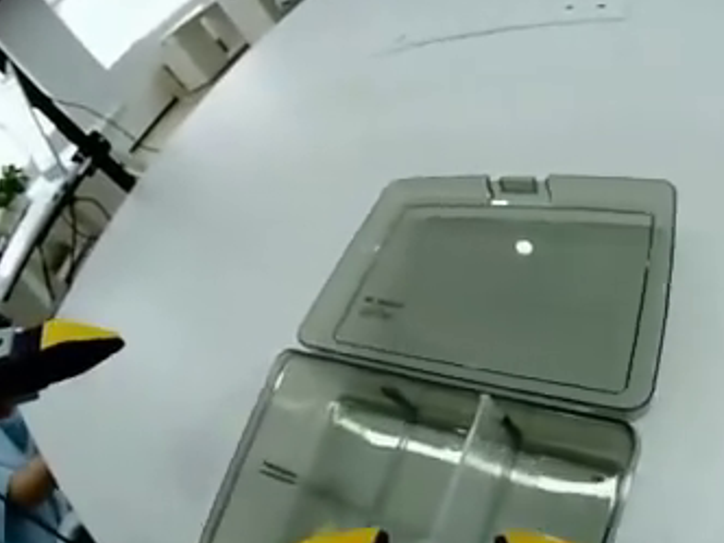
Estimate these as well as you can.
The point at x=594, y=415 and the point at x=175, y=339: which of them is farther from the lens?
That would be the point at x=175, y=339.
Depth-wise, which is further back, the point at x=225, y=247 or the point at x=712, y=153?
The point at x=225, y=247 is further away.
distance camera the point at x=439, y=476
Somewhere near 7.4 inches.
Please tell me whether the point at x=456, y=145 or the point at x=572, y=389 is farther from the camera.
The point at x=456, y=145 is the more distant one.
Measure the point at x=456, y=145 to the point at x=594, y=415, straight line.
9.3 inches
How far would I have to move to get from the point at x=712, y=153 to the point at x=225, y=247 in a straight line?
It's about 15.2 inches.
